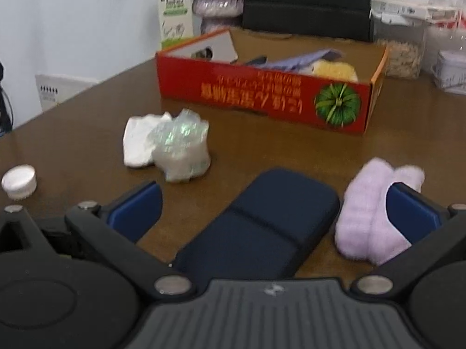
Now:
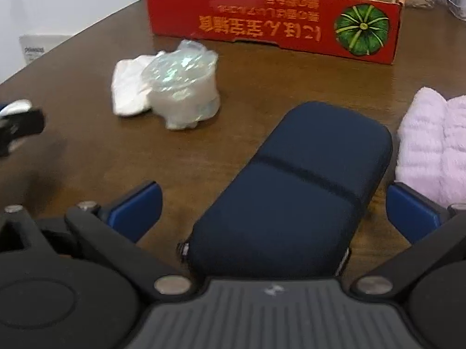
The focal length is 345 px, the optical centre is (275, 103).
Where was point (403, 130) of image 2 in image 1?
[346, 194]
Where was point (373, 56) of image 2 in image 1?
[347, 127]
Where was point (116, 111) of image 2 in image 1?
[125, 162]
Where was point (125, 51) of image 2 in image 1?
[135, 108]
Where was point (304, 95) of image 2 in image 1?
[281, 160]
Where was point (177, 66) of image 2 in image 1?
[176, 131]
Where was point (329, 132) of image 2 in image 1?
[287, 192]
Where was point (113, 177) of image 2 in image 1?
hidden
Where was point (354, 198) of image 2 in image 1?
[298, 243]
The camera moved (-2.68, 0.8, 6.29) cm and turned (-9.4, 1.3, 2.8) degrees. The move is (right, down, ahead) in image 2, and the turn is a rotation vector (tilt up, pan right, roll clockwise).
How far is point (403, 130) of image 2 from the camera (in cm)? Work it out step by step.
Same point in image 1: (346, 194)
Lens distortion: too large to triangulate
Depth ~ 20.2 cm
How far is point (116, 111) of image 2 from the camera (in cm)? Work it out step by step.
Same point in image 1: (125, 162)
Lens distortion: too large to triangulate
Depth ~ 28.2 cm
